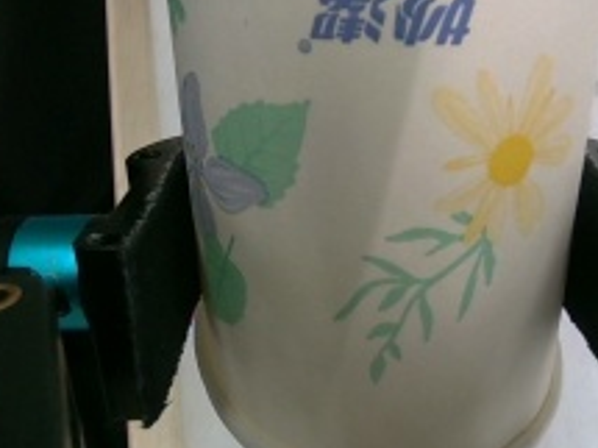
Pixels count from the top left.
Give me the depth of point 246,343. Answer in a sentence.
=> Point 246,343 lies at roughly 9.1 centimetres from the camera.
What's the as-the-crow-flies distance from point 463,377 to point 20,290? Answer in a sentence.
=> Point 463,377 and point 20,290 sit about 5.8 centimetres from each other.
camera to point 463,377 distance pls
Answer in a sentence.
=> Point 463,377 sits 8.5 centimetres from the camera.
